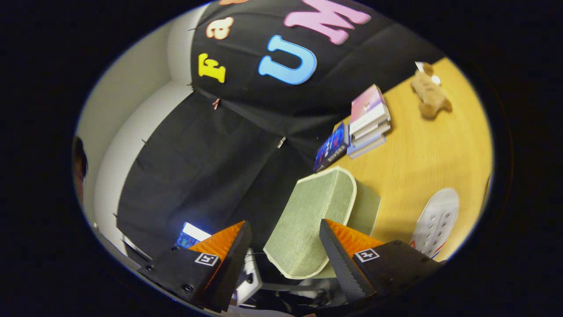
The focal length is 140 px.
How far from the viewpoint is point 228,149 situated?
43.78 inches

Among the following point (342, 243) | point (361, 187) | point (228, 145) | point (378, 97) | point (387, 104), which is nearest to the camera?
point (342, 243)

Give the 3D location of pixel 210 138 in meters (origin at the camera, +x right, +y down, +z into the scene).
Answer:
(-0.650, -0.258, 1.110)

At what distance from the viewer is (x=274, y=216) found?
3.348 ft

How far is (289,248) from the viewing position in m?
0.261

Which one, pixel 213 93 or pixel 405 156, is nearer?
pixel 405 156

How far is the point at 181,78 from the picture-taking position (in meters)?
1.214

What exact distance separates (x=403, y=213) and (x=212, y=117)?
59.09 inches

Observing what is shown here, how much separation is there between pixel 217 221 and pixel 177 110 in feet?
4.397

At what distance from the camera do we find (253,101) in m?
1.089

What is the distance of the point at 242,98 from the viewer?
1.098 meters

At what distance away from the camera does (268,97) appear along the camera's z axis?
96.8 cm

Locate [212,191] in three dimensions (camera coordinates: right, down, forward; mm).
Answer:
(-546, 233, 966)

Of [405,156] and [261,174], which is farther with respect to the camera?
[261,174]

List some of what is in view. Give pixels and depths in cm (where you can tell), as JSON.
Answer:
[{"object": "wooden table", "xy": [422, 154]}, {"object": "storage box", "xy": [367, 206], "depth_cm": 27.6}, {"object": "plush toy", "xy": [430, 94]}]

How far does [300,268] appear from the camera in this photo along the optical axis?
0.608 ft

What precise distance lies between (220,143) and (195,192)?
19.81 inches

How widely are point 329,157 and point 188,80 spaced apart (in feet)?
6.721
